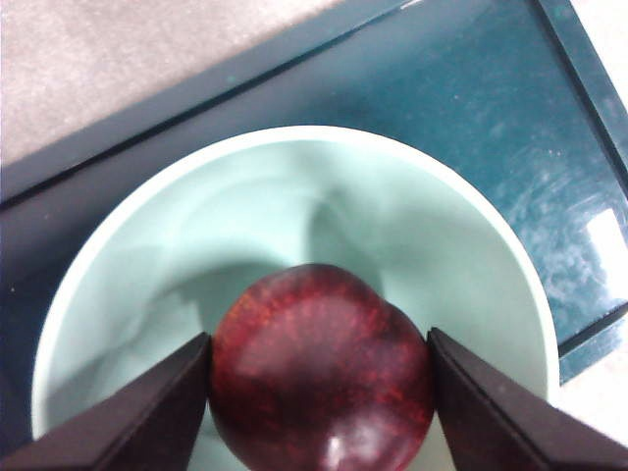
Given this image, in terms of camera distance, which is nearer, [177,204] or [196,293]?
[177,204]

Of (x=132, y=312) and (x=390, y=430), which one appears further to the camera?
(x=132, y=312)

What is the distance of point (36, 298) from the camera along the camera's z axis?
0.147 metres

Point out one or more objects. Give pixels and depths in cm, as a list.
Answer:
- tray [491, 108]: 17.1 cm
- plum [322, 368]: 9.5 cm
- bowl [491, 246]: 11.6 cm

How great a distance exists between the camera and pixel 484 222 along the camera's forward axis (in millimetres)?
113

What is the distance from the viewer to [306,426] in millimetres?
92

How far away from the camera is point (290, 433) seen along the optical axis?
0.304 ft

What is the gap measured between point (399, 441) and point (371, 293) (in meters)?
0.033

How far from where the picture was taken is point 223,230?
145 millimetres

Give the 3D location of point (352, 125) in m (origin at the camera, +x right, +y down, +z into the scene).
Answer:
(0.012, -0.041, 0.164)

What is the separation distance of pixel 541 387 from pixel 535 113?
107 mm

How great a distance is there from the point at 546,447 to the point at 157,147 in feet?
0.459

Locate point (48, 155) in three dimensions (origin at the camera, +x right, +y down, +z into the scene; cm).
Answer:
(-9.0, -2.7, 14.8)

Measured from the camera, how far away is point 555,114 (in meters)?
0.174

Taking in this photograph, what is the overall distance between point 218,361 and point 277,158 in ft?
0.176

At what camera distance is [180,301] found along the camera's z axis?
14.7 cm

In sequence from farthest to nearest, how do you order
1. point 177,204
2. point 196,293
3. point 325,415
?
point 196,293
point 177,204
point 325,415

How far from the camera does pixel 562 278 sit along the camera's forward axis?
172mm
